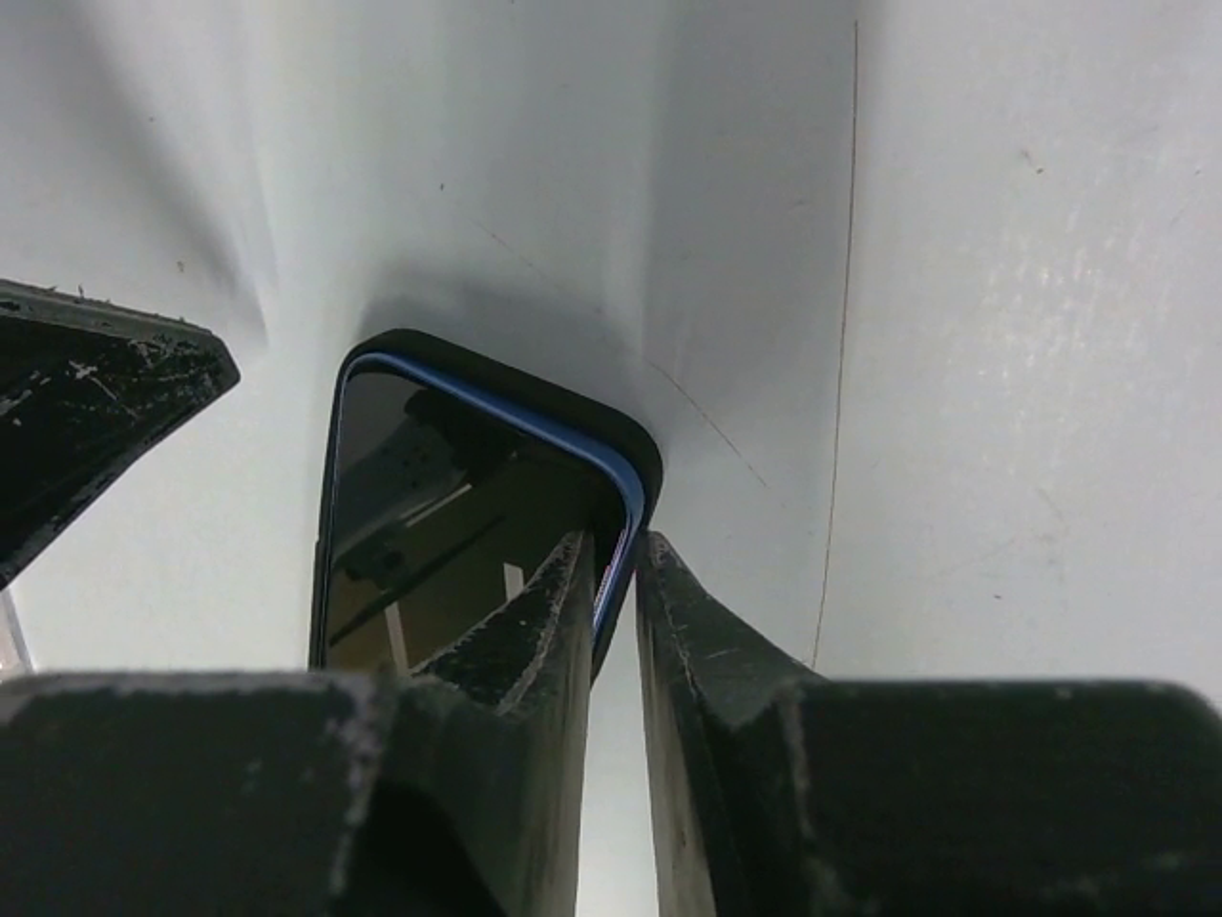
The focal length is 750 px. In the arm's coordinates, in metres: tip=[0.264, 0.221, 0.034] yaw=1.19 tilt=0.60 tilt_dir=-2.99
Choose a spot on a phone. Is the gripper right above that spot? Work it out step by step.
Phone: pixel (464, 463)
Spot straight below the gripper: (620, 521)
Gap right in the picture ≈ -0.036 m
Gap up in the picture ≈ 0.009 m
Picture right, in the arm's axes = (cos(yaw), sin(yaw)) = (cos(1.19), sin(1.19)) = (0.372, 0.928)
Picture up, in the arm's axes = (-sin(yaw), cos(yaw)) = (-0.928, 0.372)
Move = gap right × picture right + gap up × picture up = -0.036 × (0.372, 0.928) + 0.009 × (-0.928, 0.372) = (-0.022, -0.030) m
New position = tip + move = (0.264, 0.221) + (-0.022, -0.030) = (0.242, 0.191) m
Length of the move = √((-0.022)² + (-0.030)²) = 0.037 m
Lined up (within 0.02 m)? 0.037 ≥ 0.02, so no
